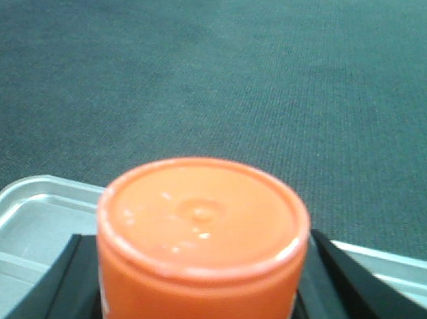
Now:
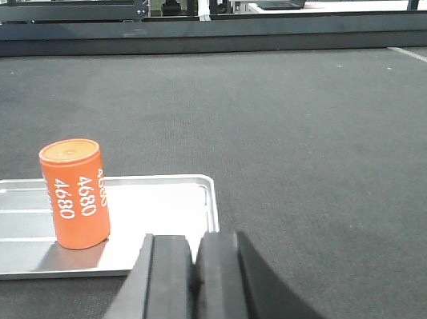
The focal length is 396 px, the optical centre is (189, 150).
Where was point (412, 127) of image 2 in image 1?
out of view
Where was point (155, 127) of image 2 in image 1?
[336, 95]
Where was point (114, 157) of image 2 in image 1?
[260, 157]
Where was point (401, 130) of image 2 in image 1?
out of view
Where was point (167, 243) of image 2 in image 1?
moved
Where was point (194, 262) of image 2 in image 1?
moved
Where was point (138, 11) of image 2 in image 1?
out of view
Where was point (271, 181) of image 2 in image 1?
out of view
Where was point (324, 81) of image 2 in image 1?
out of view
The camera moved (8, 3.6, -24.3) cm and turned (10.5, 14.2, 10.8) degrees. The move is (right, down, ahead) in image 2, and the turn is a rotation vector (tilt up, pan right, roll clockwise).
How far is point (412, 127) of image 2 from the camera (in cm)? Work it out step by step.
Same point in image 1: out of view, so can't triangulate
Depth ≈ 54.8 cm
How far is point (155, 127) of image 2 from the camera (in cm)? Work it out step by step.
Same point in image 1: (336, 95)
Lens distortion: small
Corrected for the turn = (336, 95) rotated by (-10.5, -14.2, -10.8) degrees = (226, 153)
Shift in x = 226 - 155 = 71 px
Pixels from centre = 226 - 189 = 37 px
Depth = (focal length * move right - pixels from centre * move ahead) / shift = (396 * 8 - 37 * (-24.3)) / 71 = (3168 - (-899.1)) / 71 = 4067.1 / 71 = 57.3 cm
